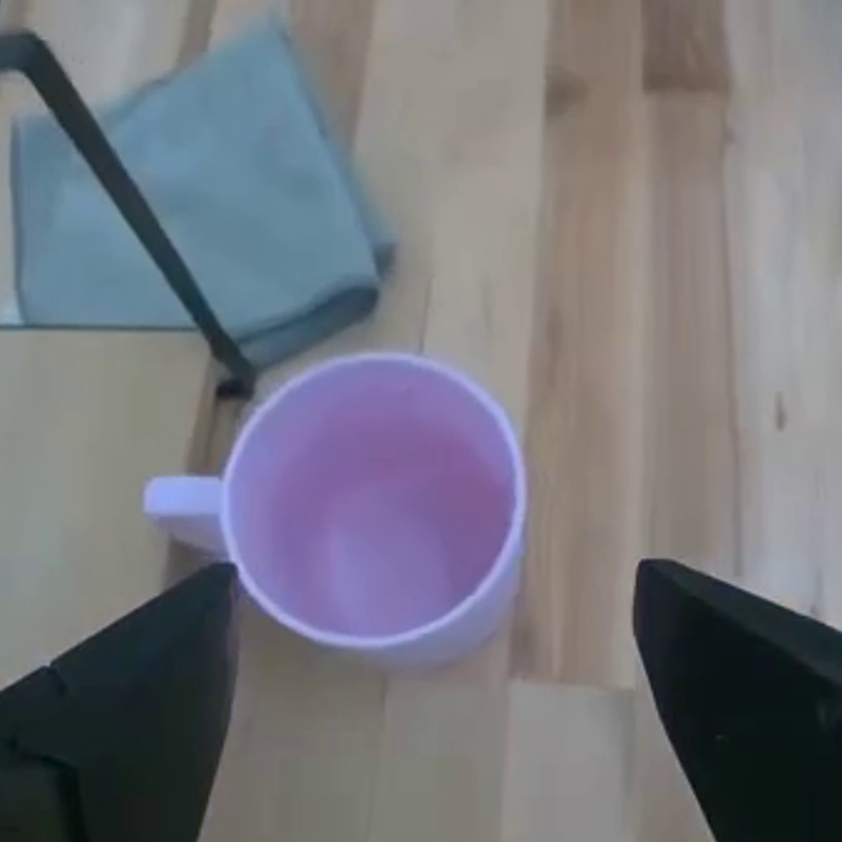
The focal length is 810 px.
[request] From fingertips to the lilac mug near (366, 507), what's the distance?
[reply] 20.2 cm away.
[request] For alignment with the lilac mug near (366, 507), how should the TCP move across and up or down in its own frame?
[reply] It's 0.9 cm left and 7.5 cm down in the gripper's frame.
